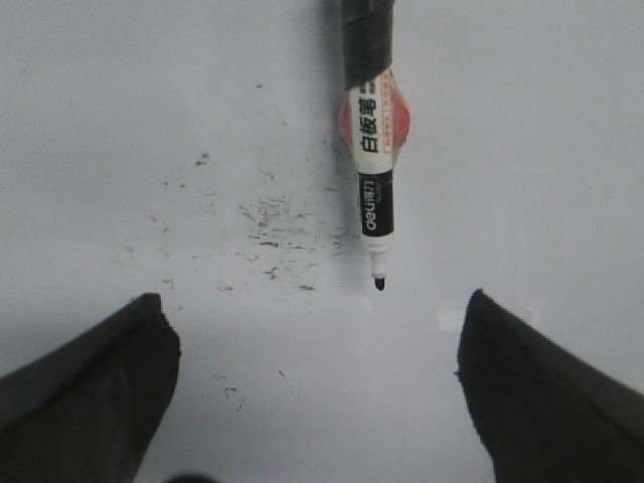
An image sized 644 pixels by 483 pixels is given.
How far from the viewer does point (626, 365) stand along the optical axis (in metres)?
0.276

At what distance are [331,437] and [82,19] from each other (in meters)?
0.250

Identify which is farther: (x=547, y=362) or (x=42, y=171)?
(x=42, y=171)

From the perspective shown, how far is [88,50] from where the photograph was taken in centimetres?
19.7

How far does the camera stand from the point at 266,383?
27.4 centimetres

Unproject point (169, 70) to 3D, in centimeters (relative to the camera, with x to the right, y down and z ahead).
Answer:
(-6.2, -6.0, 20.1)

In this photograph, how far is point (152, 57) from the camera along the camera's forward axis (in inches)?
7.83

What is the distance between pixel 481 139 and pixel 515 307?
0.094 metres

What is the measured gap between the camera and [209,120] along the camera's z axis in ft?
0.690

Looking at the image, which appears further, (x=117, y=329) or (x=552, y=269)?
(x=552, y=269)

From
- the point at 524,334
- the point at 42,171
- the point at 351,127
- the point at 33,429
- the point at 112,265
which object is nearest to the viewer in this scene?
the point at 33,429

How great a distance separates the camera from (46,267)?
0.237 metres

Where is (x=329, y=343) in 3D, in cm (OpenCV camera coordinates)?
(0.4, 6.6, 26.3)

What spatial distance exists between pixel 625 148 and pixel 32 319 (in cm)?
29.4

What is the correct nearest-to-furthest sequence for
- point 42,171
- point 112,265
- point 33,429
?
point 33,429
point 42,171
point 112,265

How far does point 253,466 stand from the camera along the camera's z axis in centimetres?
30.3

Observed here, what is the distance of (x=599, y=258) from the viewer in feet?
0.807

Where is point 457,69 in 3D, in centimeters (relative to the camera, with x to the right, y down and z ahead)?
(5.6, -6.2, 20.6)

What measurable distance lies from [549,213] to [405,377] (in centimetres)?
11.7

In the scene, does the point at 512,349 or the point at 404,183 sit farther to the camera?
the point at 404,183

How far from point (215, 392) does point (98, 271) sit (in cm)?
9.4

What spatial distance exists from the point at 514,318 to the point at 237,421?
22.8cm

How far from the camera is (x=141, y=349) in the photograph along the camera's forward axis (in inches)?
3.77
